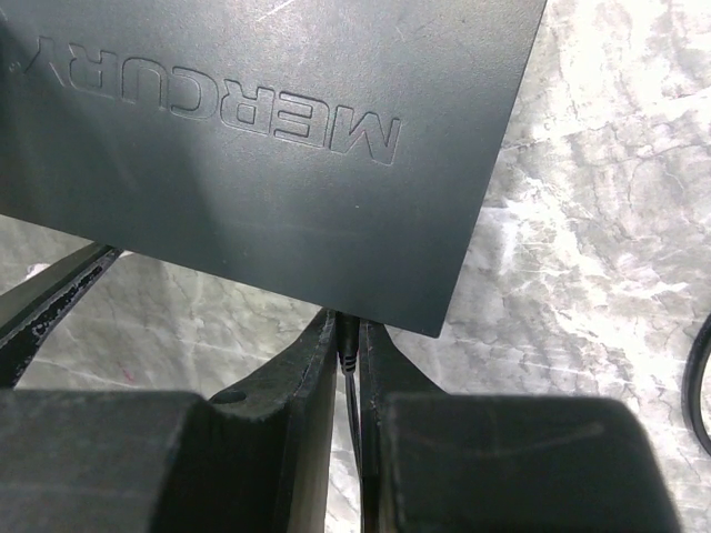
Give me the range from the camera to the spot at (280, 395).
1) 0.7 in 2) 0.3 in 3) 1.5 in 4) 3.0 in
4)
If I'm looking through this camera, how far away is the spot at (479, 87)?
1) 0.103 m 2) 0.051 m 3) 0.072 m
1)
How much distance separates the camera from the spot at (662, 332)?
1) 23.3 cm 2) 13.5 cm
2)
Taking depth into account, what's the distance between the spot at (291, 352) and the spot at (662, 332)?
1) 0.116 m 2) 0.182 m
1)
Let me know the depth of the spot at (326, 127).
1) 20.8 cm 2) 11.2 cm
2)
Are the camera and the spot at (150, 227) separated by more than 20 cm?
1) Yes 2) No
2)
